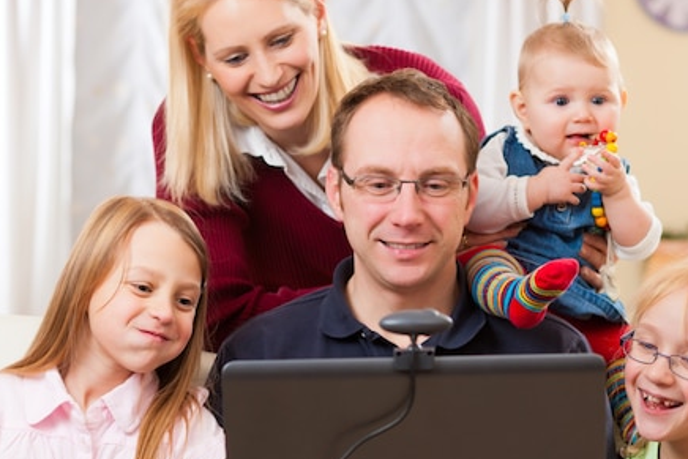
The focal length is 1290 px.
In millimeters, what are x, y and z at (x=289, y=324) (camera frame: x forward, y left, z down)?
(1954, 82, 143)

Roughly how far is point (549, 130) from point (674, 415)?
1.76ft

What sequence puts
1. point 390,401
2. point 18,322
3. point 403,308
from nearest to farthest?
point 390,401 → point 403,308 → point 18,322

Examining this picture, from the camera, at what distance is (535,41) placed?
212 centimetres

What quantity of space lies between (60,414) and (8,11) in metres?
3.85

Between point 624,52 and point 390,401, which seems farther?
point 624,52

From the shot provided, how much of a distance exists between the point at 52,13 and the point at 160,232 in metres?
3.75

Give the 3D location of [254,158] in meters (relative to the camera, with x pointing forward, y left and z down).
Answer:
(2.39, 0.16, -0.13)

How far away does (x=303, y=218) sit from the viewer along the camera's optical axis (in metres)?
2.43

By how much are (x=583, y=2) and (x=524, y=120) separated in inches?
131

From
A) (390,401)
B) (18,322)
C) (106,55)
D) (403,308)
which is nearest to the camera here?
(390,401)

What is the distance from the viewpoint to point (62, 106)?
5431 millimetres

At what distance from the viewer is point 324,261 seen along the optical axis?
2.47m

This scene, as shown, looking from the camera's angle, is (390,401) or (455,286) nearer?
(390,401)

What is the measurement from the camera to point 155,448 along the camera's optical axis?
1.82 meters

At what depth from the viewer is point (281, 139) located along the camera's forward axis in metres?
2.35

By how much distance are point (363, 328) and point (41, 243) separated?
12.4 feet

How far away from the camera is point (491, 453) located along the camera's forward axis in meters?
1.29

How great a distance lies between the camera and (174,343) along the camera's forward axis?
186 cm

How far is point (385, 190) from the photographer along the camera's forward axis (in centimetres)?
179

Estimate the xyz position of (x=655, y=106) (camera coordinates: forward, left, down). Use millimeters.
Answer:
(5583, -1360, -537)

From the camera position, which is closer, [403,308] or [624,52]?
[403,308]

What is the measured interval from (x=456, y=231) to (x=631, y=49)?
13.1 feet
